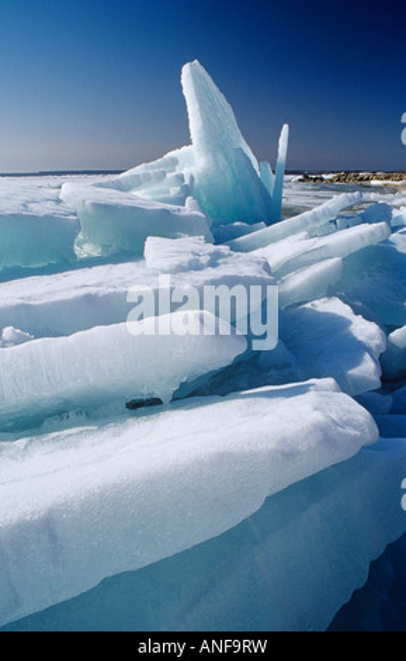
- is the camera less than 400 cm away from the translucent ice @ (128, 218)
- no
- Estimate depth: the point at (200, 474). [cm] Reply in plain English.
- From the viewpoint of this photo, the point at (200, 474) is 228 cm away.
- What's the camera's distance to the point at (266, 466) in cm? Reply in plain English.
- From where the picture was taken, the point at (266, 466) is about 231 cm away.
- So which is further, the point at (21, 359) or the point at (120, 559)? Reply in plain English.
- Comparing how far the point at (21, 359) and the point at (120, 559) are from the camera, the farther is the point at (21, 359).
